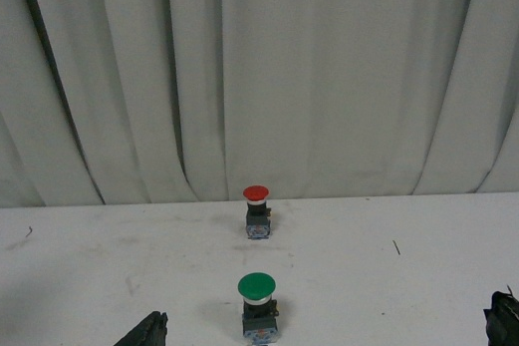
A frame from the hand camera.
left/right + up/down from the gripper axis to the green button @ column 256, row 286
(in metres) To center the green button @ column 256, row 286 on the tool axis, the gripper moves 0.033 m to the left and 0.180 m down.
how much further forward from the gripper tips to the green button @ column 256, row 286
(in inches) For the fingertips to be even with the green button @ column 256, row 286, the arm must advance 9.2 in.
